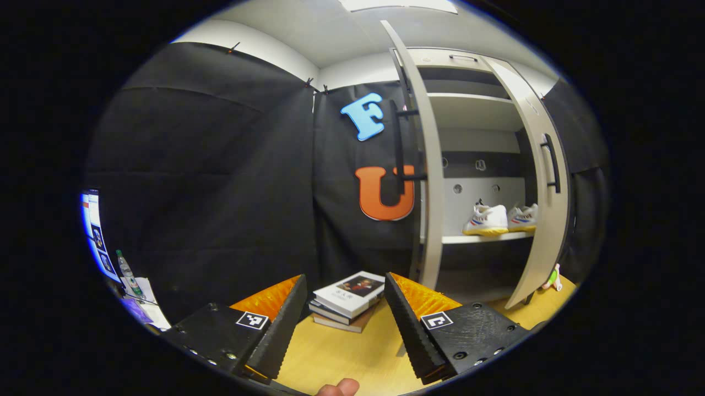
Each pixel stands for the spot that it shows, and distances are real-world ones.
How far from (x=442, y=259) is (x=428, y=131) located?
58.3 cm

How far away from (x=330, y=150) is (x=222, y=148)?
545 millimetres

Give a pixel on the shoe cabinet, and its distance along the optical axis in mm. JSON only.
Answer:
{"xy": [473, 110], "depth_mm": 379}

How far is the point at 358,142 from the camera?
849 millimetres

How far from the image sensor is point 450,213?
22.92 inches

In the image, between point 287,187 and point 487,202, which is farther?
point 287,187

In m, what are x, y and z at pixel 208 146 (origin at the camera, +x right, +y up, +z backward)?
(-0.515, 0.222, -0.452)

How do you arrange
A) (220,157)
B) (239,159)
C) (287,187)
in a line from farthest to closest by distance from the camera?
(287,187) > (239,159) > (220,157)

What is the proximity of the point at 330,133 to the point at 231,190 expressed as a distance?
613mm

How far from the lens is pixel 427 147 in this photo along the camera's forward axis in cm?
15.1

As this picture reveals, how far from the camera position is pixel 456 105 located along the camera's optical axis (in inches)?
15.06

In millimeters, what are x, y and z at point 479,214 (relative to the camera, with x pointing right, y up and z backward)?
(316, -40, -348)

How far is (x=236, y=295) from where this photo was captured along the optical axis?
0.529 metres

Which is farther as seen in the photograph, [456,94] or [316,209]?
[316,209]

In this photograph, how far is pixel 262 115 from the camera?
2.086 ft

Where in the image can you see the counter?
[341,357]

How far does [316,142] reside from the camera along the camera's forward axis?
916 millimetres

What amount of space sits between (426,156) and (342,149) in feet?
2.536

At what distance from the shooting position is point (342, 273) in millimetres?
890
